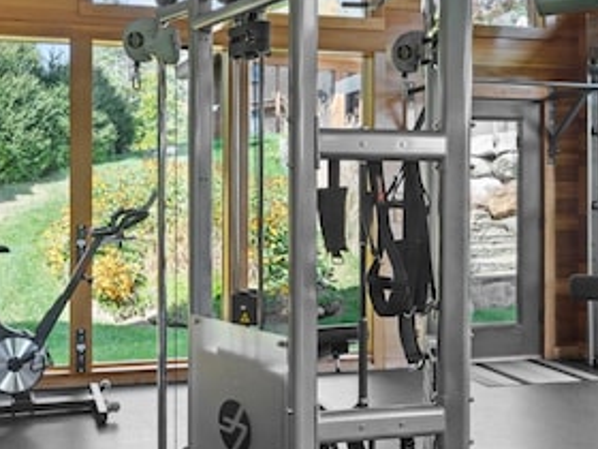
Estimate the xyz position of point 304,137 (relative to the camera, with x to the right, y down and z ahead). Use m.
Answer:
(0.01, -0.26, 2.51)

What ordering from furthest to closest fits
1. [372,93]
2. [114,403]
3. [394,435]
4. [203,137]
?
[372,93] → [114,403] → [203,137] → [394,435]

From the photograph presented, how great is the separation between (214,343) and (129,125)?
2.54 meters

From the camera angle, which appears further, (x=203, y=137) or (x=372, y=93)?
(x=372, y=93)

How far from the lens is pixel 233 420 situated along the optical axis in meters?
2.89

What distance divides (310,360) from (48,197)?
3.05m

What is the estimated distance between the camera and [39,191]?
16.4 ft

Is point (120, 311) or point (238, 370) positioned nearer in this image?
point (238, 370)

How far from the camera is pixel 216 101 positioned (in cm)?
332

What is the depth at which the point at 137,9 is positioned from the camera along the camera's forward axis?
205 inches

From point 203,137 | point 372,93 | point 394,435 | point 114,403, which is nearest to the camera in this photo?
point 394,435

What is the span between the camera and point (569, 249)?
631cm

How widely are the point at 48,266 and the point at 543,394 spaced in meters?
3.12

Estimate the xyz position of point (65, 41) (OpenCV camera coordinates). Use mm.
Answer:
(-1480, -1153, 5082)

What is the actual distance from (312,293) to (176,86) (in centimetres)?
245

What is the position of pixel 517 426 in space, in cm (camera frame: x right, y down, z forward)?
(111, 104, 435)

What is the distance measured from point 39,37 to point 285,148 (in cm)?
297

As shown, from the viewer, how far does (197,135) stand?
10.4ft

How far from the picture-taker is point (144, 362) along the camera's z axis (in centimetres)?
529

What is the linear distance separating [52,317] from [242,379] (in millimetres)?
2009

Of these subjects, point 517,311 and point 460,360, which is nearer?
point 460,360

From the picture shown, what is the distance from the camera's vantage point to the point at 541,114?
6.29 meters

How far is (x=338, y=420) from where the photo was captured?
2.56m
